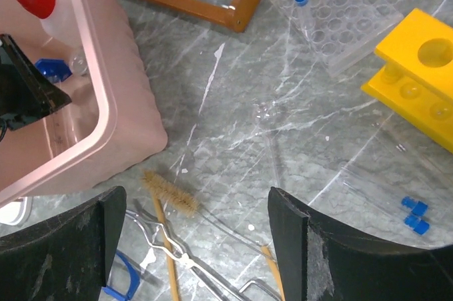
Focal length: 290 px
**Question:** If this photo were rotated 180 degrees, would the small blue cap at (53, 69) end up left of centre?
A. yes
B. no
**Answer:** B

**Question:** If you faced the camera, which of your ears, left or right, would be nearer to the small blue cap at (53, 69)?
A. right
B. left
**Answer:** A

